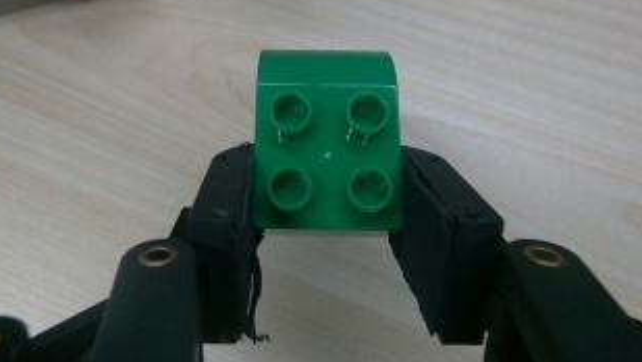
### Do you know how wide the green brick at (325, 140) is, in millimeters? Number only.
31

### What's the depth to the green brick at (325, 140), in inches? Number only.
3.8

